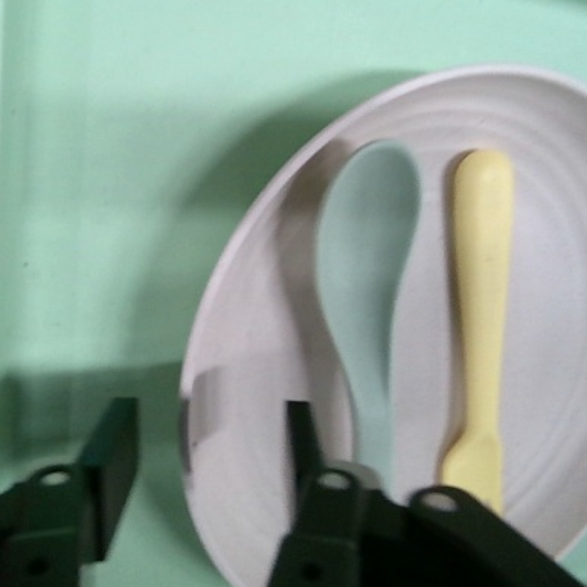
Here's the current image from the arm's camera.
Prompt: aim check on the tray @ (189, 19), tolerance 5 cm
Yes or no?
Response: no

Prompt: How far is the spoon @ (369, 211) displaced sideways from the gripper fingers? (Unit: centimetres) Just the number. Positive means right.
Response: +4.4

